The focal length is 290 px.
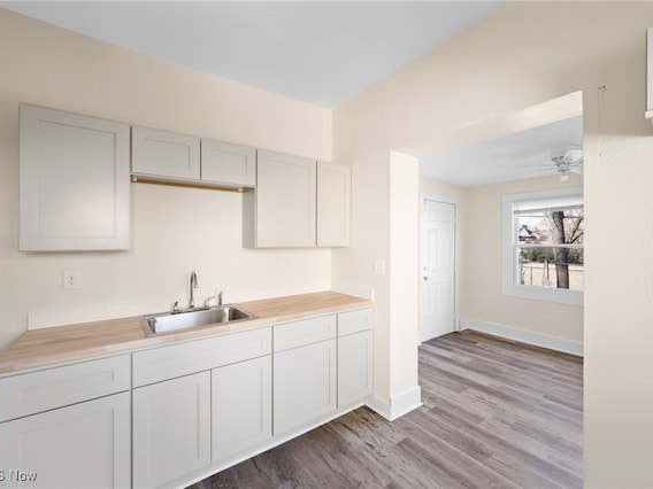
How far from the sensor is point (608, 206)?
120 centimetres

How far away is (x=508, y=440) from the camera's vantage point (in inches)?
81.7

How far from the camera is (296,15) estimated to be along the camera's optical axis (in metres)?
1.73

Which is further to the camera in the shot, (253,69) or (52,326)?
(253,69)

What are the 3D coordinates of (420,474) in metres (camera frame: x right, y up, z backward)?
(0.58, -1.43, -1.79)

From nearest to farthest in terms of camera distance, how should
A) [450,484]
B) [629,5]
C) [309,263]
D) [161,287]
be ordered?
[629,5] → [450,484] → [161,287] → [309,263]

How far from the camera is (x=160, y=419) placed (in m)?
1.63

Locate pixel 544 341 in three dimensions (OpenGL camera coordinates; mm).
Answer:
(3043, -1354, -3934)

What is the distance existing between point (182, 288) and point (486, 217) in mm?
4513

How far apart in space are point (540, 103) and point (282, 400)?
92.4 inches

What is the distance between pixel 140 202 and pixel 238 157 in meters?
0.73

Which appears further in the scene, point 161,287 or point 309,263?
point 309,263

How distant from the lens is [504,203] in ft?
14.5

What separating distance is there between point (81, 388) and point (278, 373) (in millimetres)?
1035

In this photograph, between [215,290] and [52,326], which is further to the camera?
[215,290]

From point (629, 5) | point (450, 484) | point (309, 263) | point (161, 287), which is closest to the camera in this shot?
point (629, 5)

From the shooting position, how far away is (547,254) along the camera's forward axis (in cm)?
409

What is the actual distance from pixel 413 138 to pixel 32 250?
2412 mm

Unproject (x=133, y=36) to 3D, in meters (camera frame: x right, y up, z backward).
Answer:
(-1.22, 1.33, -1.93)

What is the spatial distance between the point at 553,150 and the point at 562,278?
78.3 inches

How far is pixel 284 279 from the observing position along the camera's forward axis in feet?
8.94

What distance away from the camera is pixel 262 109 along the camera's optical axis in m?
2.61

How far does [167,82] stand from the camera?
2.21 meters
